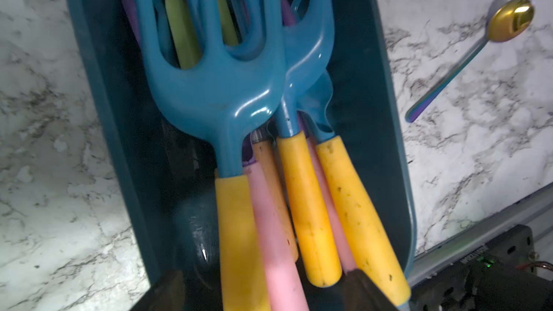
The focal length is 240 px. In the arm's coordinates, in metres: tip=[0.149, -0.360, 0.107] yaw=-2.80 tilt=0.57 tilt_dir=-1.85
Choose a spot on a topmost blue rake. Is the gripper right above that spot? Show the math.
Topmost blue rake: at (224, 90)
Spot straight below the gripper: (246, 260)
Gap right in the picture ≈ -0.008 m
Gap up in the picture ≈ 0.074 m
Picture right, in the arm's axes = (cos(yaw), sin(yaw)) = (cos(-2.80), sin(-2.80)) = (-0.942, -0.335)
Picture up, in the arm's axes = (-sin(yaw), cos(yaw)) = (0.335, -0.942)
Move = gap right × picture right + gap up × picture up = -0.008 × (-0.942, -0.335) + 0.074 × (0.335, -0.942) = (0.032, -0.067) m
Target = tip + move = (0.149, -0.360) + (0.032, -0.067) = (0.181, -0.427) m
Distance to move = √(0.032² + (-0.067)²) = 0.074 m
Lined up (within 0.02 m)? 0.074 ≥ 0.02, so no
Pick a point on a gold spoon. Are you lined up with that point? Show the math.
Gold spoon: at (508, 18)
Spot straight below the gripper: (246, 260)
Gap right in the picture ≈ 0.317 m
Gap up in the picture ≈ 0.176 m
Picture right, in the arm's axes = (cos(yaw), sin(yaw)) = (cos(-2.80), sin(-2.80)) = (-0.942, -0.335)
Picture up, in the arm's axes = (-sin(yaw), cos(yaw)) = (0.335, -0.942)
Move = gap right × picture right + gap up × picture up = 0.317 × (-0.942, -0.335) + 0.176 × (0.335, -0.942) = (-0.240, -0.272) m
Target = tip + move = (0.149, -0.360) + (-0.240, -0.272) = (-0.091, -0.632) m
Distance to move = √((-0.240)² + (-0.272)²) = 0.363 m
Lined up (within 0.02 m)? 0.363 ≥ 0.02, so no
